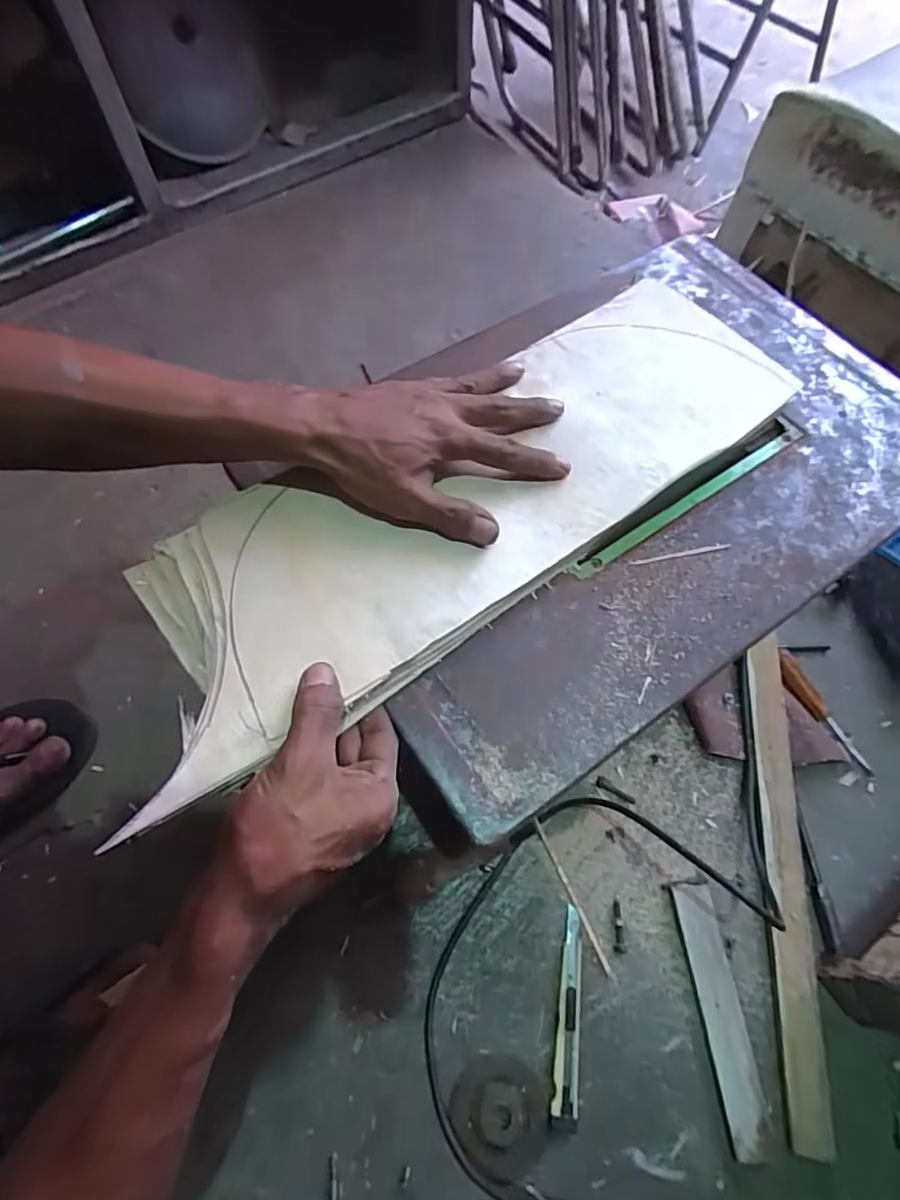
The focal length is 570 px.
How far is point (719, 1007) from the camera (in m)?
0.47
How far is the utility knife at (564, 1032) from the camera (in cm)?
47.9
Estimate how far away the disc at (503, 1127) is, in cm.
44.7
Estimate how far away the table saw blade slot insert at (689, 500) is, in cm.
41.5
